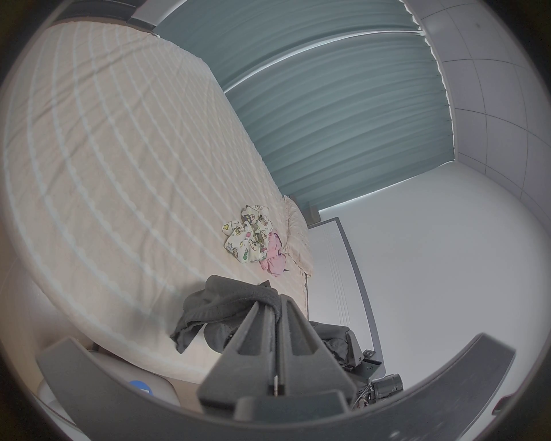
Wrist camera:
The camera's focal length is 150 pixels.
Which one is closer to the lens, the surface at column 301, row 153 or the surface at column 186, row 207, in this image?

The surface at column 186, row 207 is the nearer one.

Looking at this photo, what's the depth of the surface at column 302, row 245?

About 112.6 cm from the camera.

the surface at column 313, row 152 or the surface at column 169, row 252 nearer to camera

I'd say the surface at column 169, row 252.

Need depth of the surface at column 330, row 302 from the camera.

About 93.7 cm.

